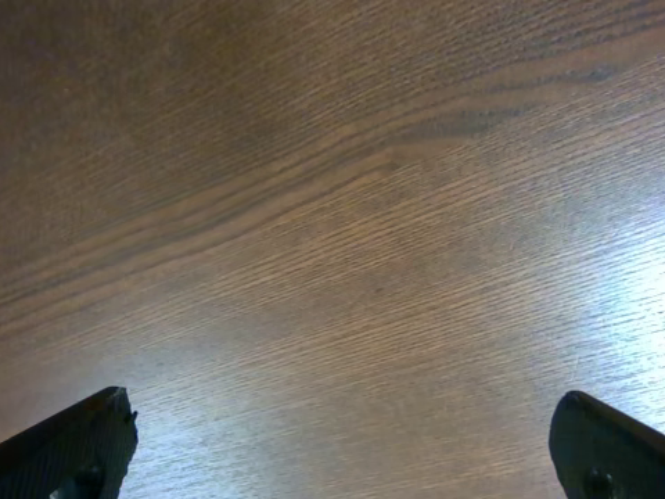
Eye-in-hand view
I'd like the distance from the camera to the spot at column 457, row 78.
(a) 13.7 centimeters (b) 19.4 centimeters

b

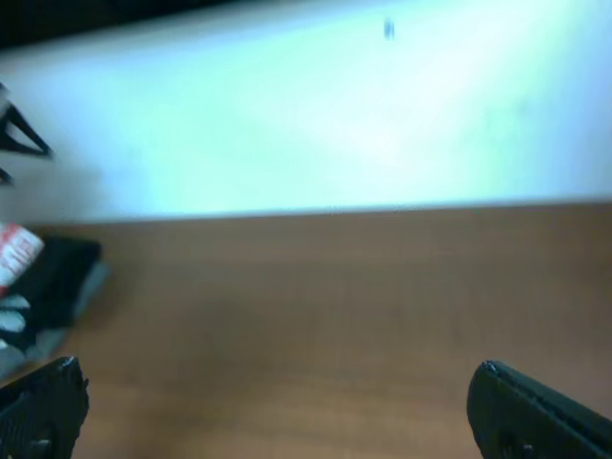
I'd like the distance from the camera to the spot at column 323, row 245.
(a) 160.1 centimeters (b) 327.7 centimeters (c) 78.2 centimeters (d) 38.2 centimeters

c

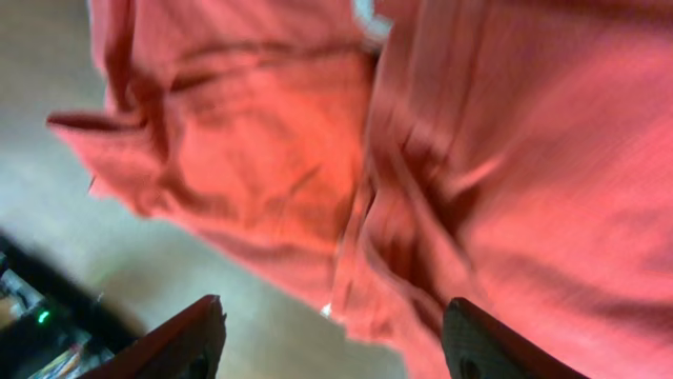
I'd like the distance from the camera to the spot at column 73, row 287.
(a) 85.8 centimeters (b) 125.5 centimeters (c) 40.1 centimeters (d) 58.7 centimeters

c

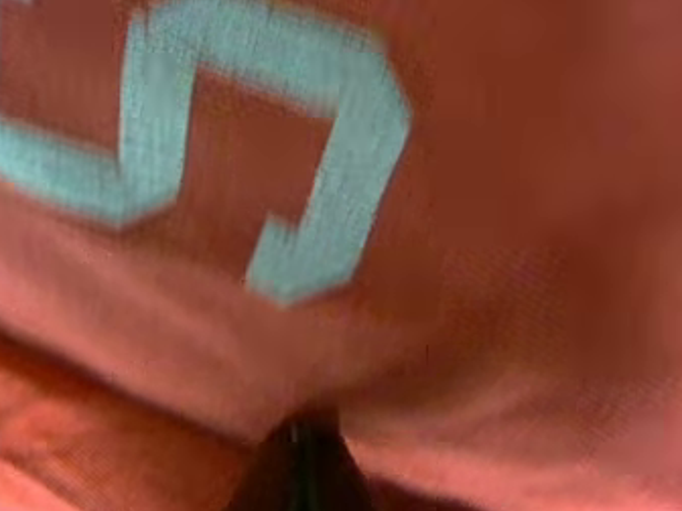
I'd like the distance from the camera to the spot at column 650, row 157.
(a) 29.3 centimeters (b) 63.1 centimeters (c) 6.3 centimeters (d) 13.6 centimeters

c

